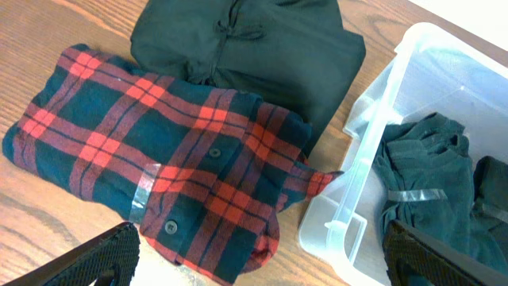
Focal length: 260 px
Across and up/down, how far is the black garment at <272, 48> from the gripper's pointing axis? Right by 22 mm; up by 37 mm
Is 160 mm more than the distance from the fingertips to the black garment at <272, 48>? No
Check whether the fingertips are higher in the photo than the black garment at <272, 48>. No
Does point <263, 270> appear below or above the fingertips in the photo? Below
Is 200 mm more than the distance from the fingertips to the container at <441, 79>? No
